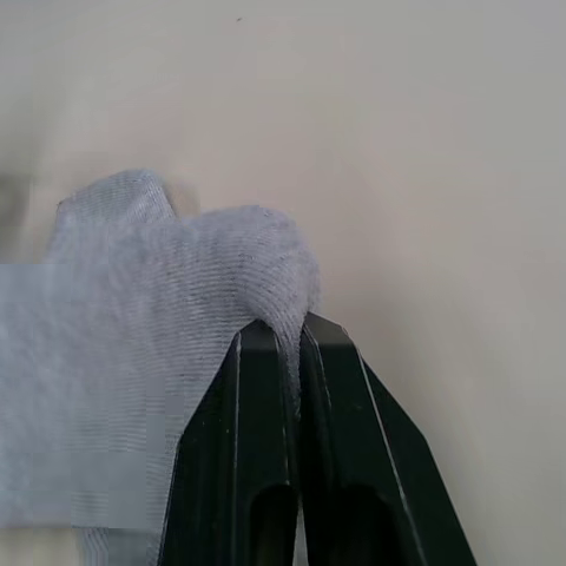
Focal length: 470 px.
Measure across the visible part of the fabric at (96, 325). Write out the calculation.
Physical size ~ 12.9 cm
Opposite edges: (74, 525), (114, 176)
Apparent size = sqrt((114 - 74)**2 + (525 - 176)**2) = 351 px
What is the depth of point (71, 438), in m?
0.144
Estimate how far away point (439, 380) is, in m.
0.123
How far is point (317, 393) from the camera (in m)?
0.069
